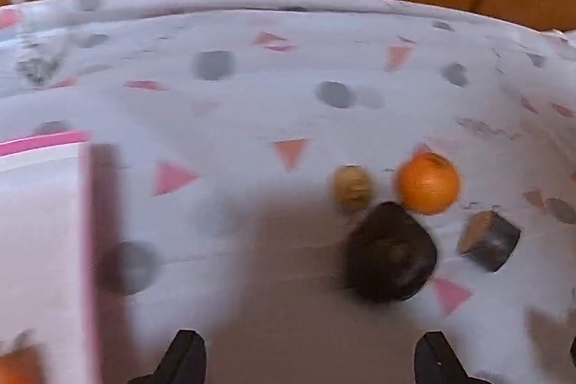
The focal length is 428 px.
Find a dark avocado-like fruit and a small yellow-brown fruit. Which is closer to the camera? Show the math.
Dark avocado-like fruit: pixel (387, 253), depth ≈ 20.4 cm
Small yellow-brown fruit: pixel (353, 184), depth ≈ 24.1 cm
Depths: 20.4 < 24.1
Closer: dark avocado-like fruit
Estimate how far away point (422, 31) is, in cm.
45.7
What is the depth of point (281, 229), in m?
0.23
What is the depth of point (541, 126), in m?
0.39
